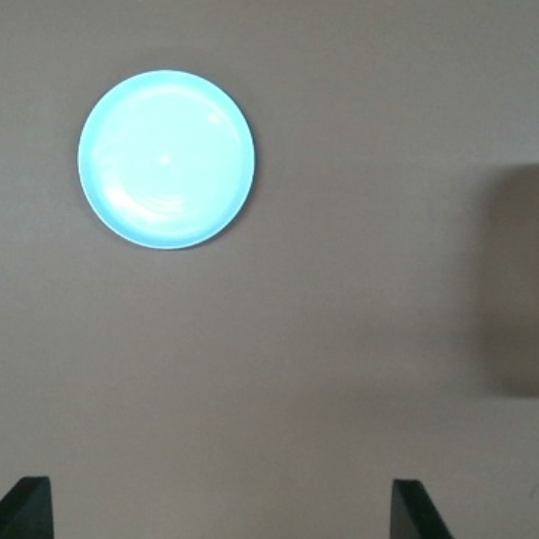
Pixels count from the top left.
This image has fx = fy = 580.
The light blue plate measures 18.4 cm across.
